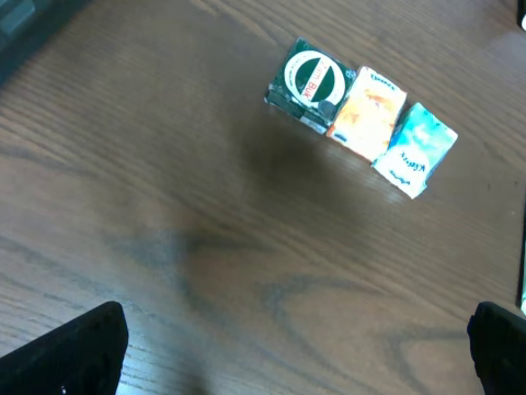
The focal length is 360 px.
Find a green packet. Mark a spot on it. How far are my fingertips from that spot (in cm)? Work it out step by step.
Where the fingertips would meet: at (291, 324), depth ≈ 9.5 cm
Green packet: at (310, 83), depth ≈ 30.6 cm
Ahead = object depth − fingertip depth = 30.6 − 9.5 = 21.1 cm
Right of the fingertips ≈ 1.4 cm
Down from the fingertips ≈ -13.2 cm
Total distance = √(ahead² + right² + down²) = √(21.1² + 1.4² + (-13.2)²) = 24.9 cm
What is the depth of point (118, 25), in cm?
29.5
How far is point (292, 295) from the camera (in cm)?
28.3
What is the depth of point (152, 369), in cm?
24.3
